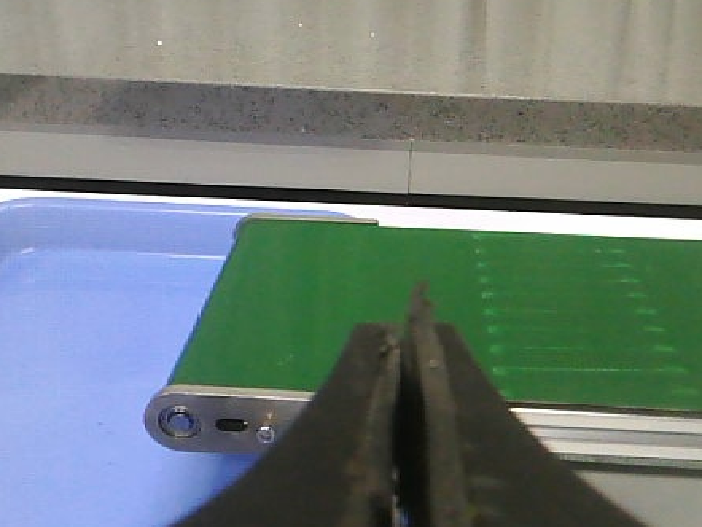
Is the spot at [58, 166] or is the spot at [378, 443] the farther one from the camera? the spot at [58, 166]
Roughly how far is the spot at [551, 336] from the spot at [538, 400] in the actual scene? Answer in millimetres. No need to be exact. 46 millimeters
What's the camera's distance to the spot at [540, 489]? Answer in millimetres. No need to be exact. 74 millimeters
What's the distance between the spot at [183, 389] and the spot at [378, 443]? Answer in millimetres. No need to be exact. 234 millimeters
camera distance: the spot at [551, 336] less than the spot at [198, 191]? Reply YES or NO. YES
